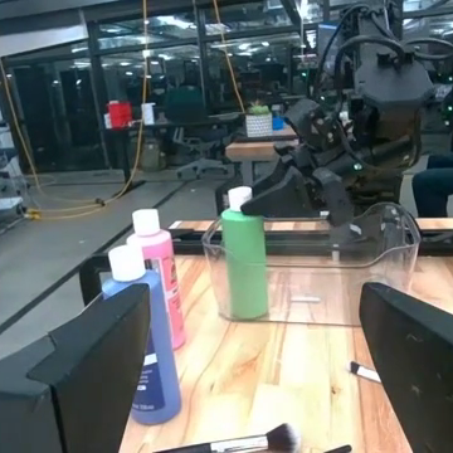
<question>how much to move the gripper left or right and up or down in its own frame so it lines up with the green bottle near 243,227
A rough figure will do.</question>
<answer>right 9 mm, down 101 mm</answer>
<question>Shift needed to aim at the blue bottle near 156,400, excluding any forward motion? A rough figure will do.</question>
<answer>left 72 mm, down 208 mm</answer>
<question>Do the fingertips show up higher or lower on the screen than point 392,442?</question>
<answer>higher</answer>
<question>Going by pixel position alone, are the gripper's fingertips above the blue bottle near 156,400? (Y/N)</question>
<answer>Y</answer>
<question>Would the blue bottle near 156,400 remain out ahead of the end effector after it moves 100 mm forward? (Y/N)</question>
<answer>Y</answer>
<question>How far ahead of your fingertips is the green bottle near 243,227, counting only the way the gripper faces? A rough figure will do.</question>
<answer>345 mm</answer>
